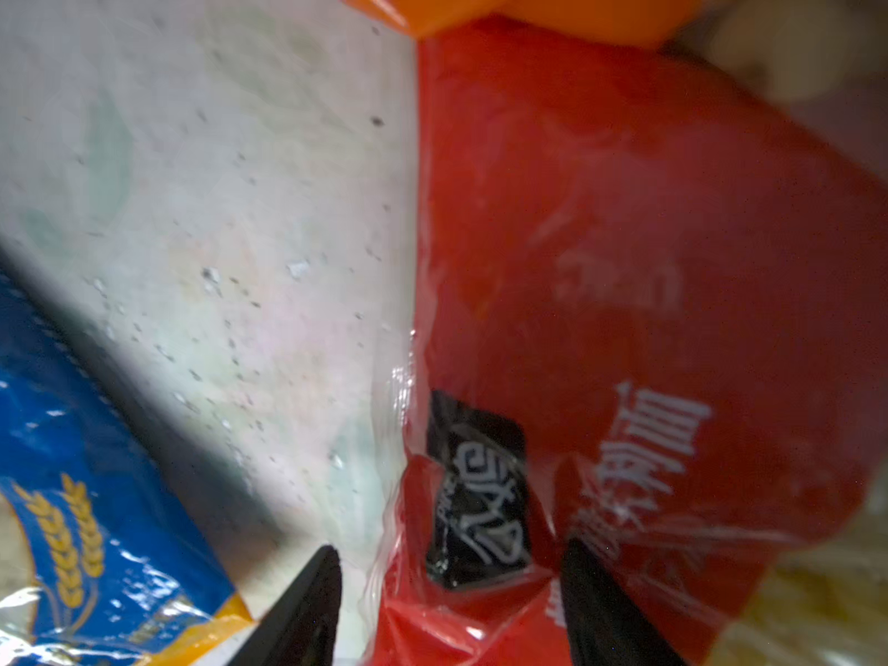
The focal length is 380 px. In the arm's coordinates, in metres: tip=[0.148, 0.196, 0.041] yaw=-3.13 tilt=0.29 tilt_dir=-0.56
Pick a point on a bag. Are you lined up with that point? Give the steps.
Bag: pixel (59, 565)
Going straight down, the gripper lands at: (463, 480)
Gap right in the image: about -0.122 m
Gap up in the image: about -0.022 m
Image right, in the arm's axes = (cos(yaw), sin(yaw)) = (cos(-3.13), sin(-3.13)) = (-1.000, -0.012)
Image up, in the arm's axes = (-sin(yaw), cos(yaw)) = (0.012, -1.000)
Move = gap right * image right + gap up * image up = -0.122 * (-1.000, -0.012) + (-0.022) * (0.012, -1.000) = (0.122, 0.023) m
Target = tip + move = (0.148, 0.196) + (0.122, 0.023) = (0.270, 0.219) m
Length of the move = sqrt(0.122^2 + 0.023^2) = 0.124 m
Lined up (within 0.02 m)? 0.124 >= 0.02, so no
